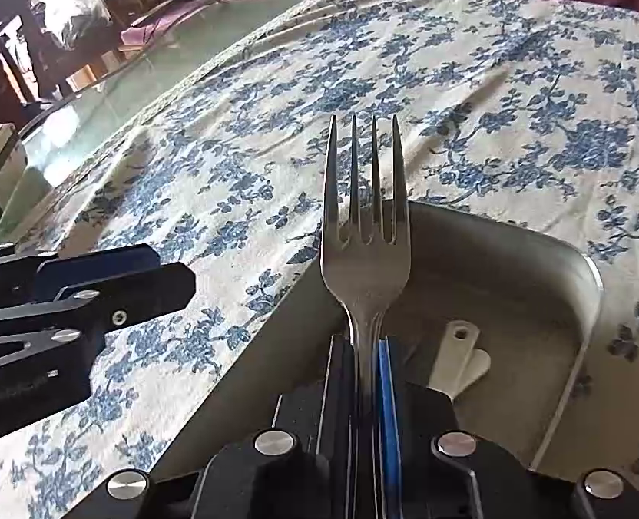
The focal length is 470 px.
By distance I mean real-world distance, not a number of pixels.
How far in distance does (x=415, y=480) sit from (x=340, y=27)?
1.858 feet

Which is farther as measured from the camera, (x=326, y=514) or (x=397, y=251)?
(x=397, y=251)

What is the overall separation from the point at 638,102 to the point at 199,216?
36.0 centimetres

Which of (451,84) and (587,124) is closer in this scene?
(587,124)

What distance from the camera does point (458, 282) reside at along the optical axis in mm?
232

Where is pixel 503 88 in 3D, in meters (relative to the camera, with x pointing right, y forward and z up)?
(0.152, 0.355, 0.142)

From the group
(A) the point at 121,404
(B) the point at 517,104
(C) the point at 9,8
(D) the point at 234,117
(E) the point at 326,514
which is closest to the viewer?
(E) the point at 326,514

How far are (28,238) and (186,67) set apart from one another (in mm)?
324

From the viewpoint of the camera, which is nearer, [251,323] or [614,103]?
[251,323]

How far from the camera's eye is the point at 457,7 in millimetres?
498

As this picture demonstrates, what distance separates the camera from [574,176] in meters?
0.269

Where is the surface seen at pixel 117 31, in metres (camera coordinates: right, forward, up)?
(-0.758, 1.472, 0.812)

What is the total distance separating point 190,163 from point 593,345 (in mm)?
355

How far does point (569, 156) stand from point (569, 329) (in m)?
0.143

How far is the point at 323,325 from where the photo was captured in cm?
22.9

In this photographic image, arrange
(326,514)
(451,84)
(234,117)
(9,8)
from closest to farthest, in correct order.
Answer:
(326,514), (451,84), (234,117), (9,8)

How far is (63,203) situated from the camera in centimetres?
44.8

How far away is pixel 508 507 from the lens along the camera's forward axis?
6.2 centimetres

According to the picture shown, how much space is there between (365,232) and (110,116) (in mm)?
566

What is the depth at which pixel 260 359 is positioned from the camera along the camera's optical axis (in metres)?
0.200

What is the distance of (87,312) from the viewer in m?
0.123

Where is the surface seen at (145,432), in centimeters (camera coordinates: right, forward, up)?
(-9.9, 24.2, -9.8)

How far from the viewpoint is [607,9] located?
0.409 metres
